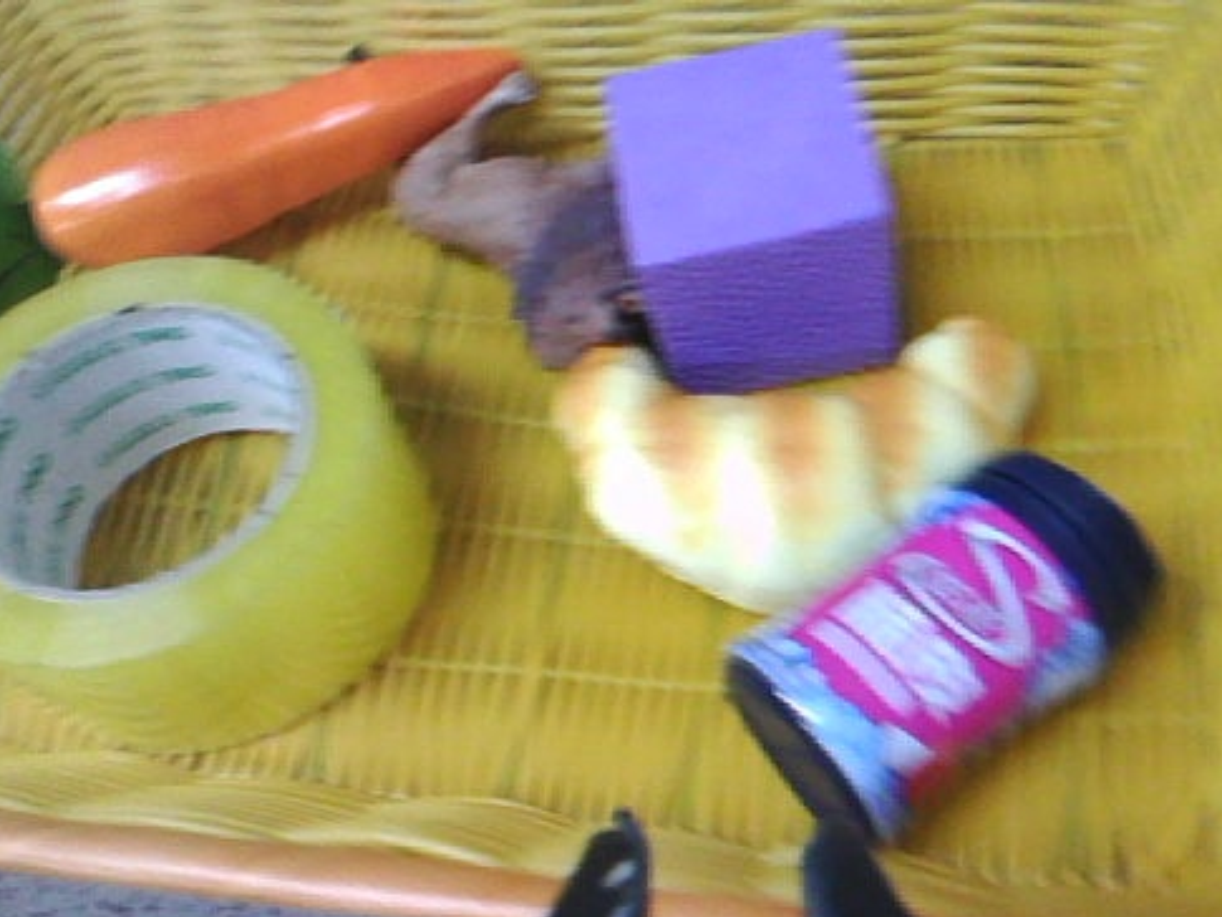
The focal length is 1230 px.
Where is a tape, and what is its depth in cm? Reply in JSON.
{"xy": [129, 364], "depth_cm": 31.0}
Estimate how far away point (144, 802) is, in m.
0.227
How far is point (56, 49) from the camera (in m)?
0.387
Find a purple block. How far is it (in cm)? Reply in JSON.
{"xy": [757, 202], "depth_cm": 28.3}
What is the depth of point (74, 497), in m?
0.317
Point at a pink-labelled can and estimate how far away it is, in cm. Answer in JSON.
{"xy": [1001, 598], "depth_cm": 23.8}
